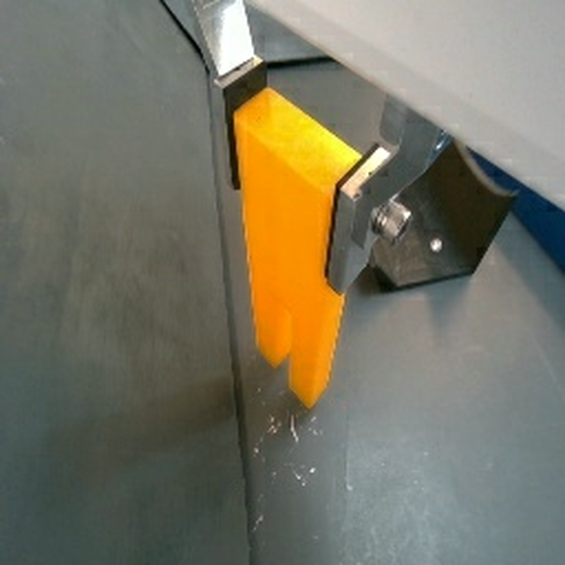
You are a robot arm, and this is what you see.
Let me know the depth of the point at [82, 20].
Somewhere near 309 millimeters.
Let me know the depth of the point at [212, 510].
Somewhere near 205 millimeters.
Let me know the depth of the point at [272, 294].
Somewhere near 189 millimeters.
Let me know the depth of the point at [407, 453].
Somewhere near 246 millimeters.
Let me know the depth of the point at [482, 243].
Somewhere near 290 millimeters.
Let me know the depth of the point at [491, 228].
Somewhere near 278 millimeters.
